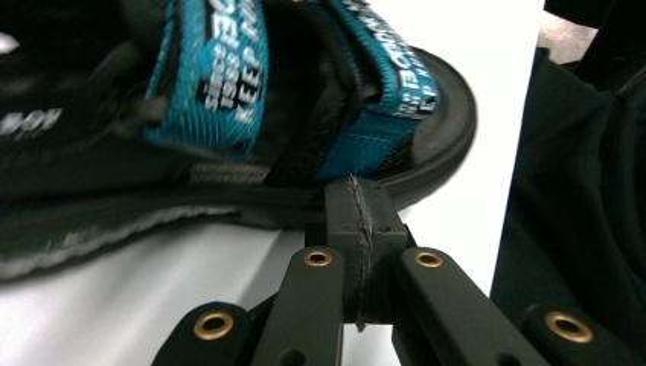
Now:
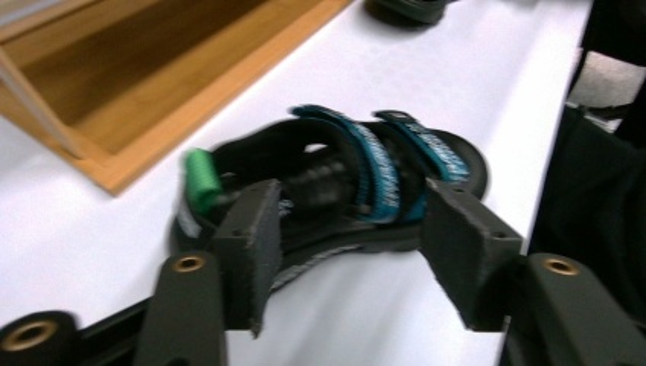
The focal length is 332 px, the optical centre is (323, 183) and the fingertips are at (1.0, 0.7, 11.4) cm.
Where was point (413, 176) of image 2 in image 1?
[334, 91]
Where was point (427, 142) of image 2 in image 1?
[373, 29]
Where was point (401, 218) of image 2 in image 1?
[313, 172]
